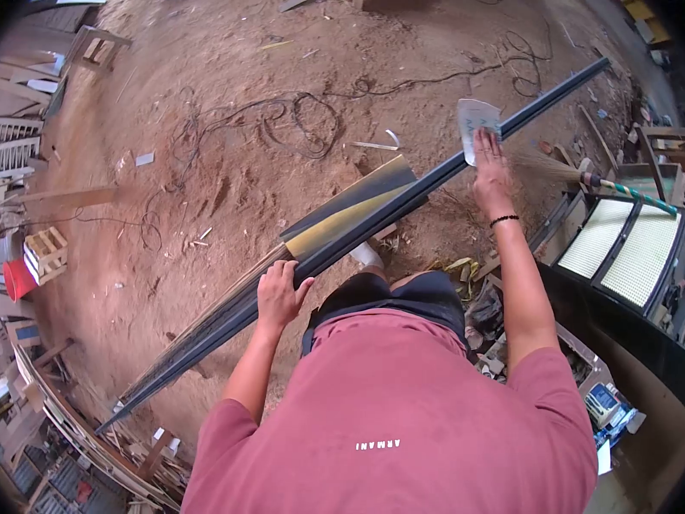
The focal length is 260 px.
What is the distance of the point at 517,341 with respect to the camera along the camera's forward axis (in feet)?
1.138

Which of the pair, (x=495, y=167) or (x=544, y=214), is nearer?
(x=495, y=167)

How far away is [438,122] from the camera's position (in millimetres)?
1204

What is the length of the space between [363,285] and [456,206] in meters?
0.849

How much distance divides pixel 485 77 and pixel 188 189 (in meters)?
1.816

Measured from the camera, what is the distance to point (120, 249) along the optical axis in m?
1.382

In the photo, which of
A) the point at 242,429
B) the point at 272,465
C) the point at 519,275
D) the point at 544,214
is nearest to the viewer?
the point at 272,465

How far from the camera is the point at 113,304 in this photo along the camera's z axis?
1524 millimetres

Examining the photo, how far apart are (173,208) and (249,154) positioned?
57.5cm

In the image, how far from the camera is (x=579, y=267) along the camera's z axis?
2.665ft

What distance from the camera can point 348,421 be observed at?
0.215 meters

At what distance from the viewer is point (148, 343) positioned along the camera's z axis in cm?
156.3

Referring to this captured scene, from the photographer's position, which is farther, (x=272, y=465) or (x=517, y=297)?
(x=517, y=297)

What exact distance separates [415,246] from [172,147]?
1.513 metres

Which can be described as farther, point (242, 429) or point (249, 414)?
point (249, 414)

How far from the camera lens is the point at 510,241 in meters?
0.419

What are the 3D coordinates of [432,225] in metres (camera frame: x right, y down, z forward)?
(0.484, -0.172, 1.347)

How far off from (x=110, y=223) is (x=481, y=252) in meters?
2.454

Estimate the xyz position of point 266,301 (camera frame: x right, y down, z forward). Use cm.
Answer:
(-16.6, 9.6, 55.2)

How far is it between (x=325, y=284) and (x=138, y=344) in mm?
1673

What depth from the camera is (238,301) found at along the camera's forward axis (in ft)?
2.243

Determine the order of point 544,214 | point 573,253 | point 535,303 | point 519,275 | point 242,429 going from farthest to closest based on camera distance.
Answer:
point 544,214 → point 573,253 → point 519,275 → point 535,303 → point 242,429

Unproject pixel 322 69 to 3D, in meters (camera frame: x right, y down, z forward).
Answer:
(-0.100, -0.977, 1.115)
